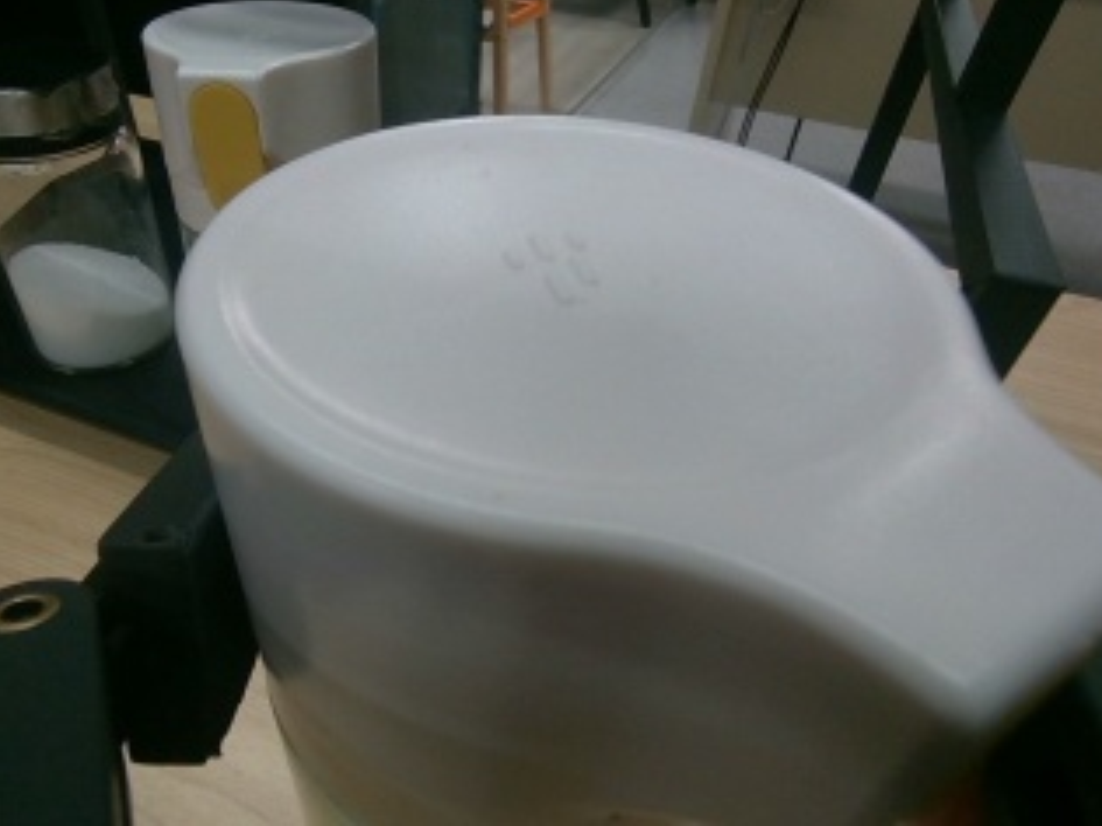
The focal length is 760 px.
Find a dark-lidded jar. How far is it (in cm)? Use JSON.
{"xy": [29, 99], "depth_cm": 22.7}
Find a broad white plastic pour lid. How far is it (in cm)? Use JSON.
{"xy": [561, 327], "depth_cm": 5.2}
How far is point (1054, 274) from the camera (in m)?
0.12
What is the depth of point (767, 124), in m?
2.02
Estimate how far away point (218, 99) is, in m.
0.17
